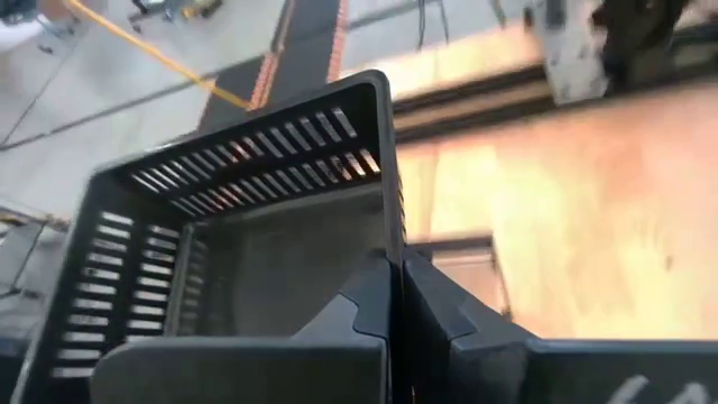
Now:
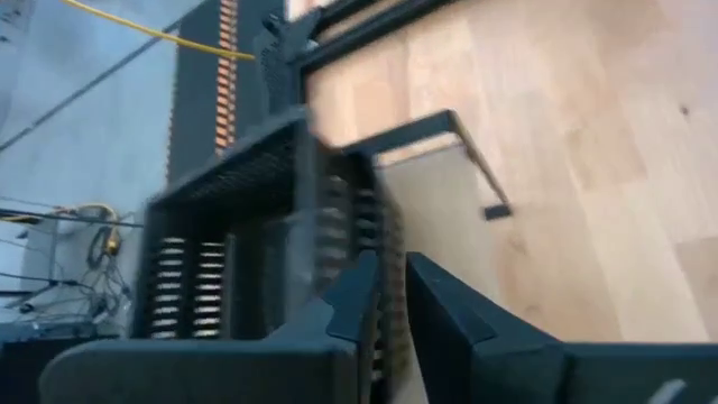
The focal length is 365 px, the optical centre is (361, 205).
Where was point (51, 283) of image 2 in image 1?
[12, 290]
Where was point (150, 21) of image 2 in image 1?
[192, 66]
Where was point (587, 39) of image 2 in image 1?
[592, 187]
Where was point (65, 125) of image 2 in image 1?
[81, 138]
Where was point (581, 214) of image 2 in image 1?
[576, 336]
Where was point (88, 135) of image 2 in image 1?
[100, 152]
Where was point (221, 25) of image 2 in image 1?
[257, 83]
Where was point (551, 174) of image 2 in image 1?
[552, 294]
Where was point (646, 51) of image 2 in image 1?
[639, 208]
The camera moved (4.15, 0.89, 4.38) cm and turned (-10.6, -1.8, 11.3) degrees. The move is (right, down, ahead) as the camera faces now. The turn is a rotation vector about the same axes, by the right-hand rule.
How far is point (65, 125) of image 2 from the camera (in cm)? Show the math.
Match in image 1: (81, 138)
Lens distortion: small
With the camera's turn undone = (81, 138) rotated by (10.6, 1.8, -11.3) degrees = (74, 125)
Disparity in x = 74 - 65 = 9 px, too small to triangulate
Estimated depth ≈ 292.9 cm
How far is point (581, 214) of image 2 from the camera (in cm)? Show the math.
Match in image 1: (576, 336)
Lens distortion: small
With the camera's turn undone = (576, 336) rotated by (10.6, 1.8, -11.3) degrees = (598, 222)
Disparity in x = 598 - 581 = 17 px
Pixels from centre = 598 - 361 = 237 px
Depth = (focal length * move right - pixels from centre * move ahead) / disparity = (365 * 4.15 - 237 * 4.38) / 17 = (1514.75 - 1038.06) / 17 = 476.69 / 17 = 28.0 cm
